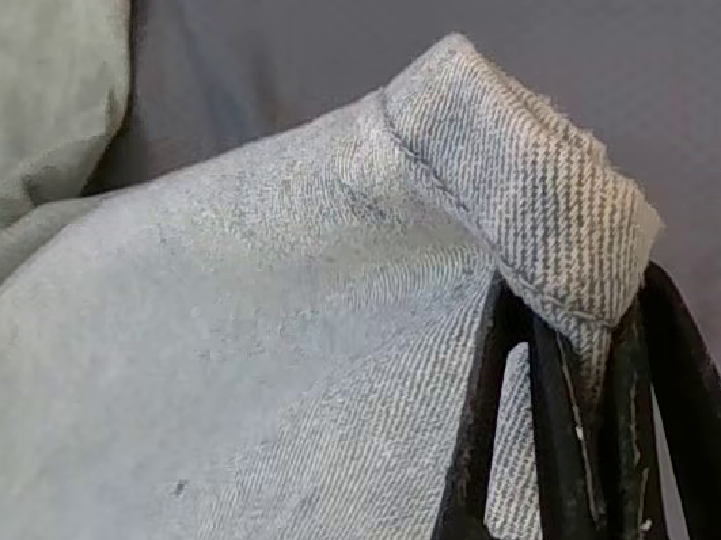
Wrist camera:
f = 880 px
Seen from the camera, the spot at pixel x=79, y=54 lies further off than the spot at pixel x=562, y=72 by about 9.0cm.
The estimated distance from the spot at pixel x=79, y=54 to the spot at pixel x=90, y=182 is 6.3cm.
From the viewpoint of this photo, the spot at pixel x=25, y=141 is 46.2cm away.
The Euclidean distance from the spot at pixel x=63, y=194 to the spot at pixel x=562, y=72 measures 25.1cm.
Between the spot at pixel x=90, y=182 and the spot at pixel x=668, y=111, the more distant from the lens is the spot at pixel x=90, y=182.
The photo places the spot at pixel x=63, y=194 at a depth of 45.7cm.
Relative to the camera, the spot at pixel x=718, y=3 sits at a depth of 34.9cm.
